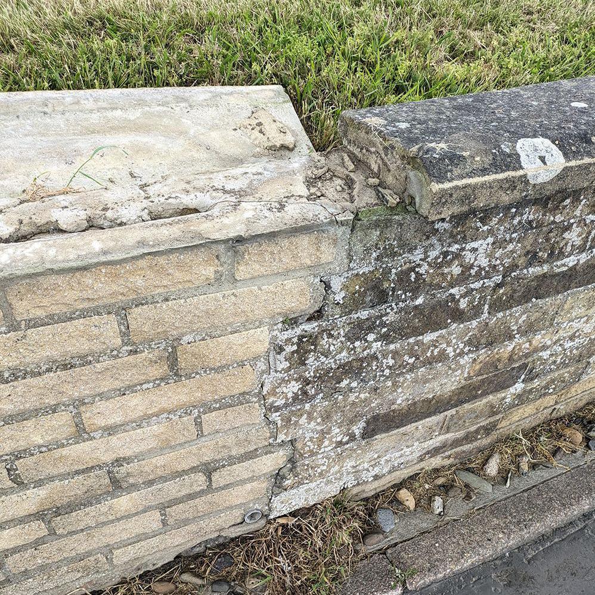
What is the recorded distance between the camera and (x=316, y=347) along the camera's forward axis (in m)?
1.60

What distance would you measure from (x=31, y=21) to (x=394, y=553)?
2.67 m

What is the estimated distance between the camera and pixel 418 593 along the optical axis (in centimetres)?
207

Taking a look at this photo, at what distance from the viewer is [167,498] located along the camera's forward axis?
1782 mm

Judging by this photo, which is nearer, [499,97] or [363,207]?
[363,207]

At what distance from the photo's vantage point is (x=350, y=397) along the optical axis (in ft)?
5.96

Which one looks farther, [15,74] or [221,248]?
[15,74]

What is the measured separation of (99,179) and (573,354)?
83.0 inches

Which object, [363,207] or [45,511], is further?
[45,511]

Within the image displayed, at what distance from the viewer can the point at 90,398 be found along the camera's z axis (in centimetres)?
139

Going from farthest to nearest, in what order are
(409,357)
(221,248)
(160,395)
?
(409,357) → (160,395) → (221,248)

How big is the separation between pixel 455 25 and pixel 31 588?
116 inches

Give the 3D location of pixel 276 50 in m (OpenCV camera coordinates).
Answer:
(-0.09, -1.02, 2.13)

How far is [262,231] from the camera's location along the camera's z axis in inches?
49.0

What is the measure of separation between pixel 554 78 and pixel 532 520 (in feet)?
6.56

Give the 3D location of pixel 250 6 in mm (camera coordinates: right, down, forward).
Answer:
(-212, -1299, 2307)

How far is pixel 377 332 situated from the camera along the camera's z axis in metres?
1.65

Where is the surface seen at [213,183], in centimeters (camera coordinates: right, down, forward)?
(-23, -31, 141)

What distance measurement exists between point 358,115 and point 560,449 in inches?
81.1

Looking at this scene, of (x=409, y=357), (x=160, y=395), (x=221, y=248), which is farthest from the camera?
(x=409, y=357)

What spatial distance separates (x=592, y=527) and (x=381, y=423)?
4.03 feet

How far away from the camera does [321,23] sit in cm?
228

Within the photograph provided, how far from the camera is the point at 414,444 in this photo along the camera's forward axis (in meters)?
2.22
